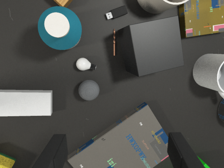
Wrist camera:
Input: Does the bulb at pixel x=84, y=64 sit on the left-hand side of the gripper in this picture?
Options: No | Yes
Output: Yes
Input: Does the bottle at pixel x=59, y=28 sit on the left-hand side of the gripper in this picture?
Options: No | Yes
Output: Yes
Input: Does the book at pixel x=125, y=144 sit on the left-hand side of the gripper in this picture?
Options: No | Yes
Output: No
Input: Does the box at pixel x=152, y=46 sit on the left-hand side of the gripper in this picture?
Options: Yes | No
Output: No
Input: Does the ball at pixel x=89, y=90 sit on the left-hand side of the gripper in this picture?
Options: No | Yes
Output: Yes
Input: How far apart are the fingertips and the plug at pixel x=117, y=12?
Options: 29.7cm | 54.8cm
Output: 29.7cm
